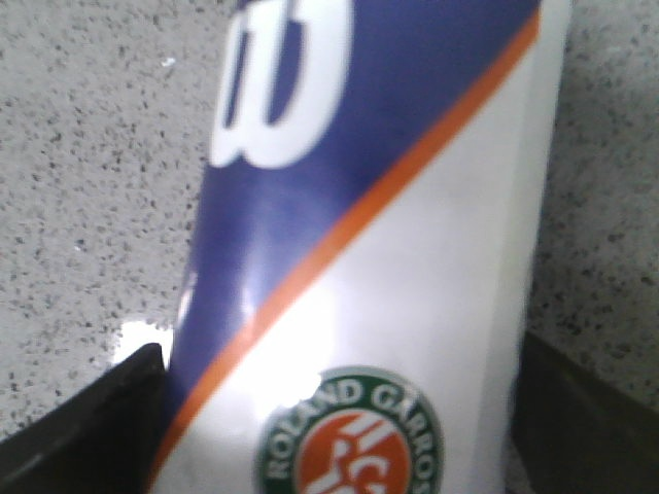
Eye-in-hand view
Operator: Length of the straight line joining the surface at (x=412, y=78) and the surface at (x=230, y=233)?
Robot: Just about 3.8 cm.
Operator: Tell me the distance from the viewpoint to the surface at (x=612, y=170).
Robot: Its depth is about 14.7 cm.
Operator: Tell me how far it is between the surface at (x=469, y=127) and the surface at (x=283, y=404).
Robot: It comes to 5.2 cm.
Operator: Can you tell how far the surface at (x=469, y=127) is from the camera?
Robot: Close to 8.1 cm.
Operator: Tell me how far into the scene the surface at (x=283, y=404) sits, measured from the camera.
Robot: About 7.8 cm.
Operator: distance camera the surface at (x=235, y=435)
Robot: Somewhere near 7.9 cm.
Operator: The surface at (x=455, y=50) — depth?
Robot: The surface at (x=455, y=50) sits about 8.0 cm away.
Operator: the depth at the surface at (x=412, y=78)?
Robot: Estimated at 7.9 cm.
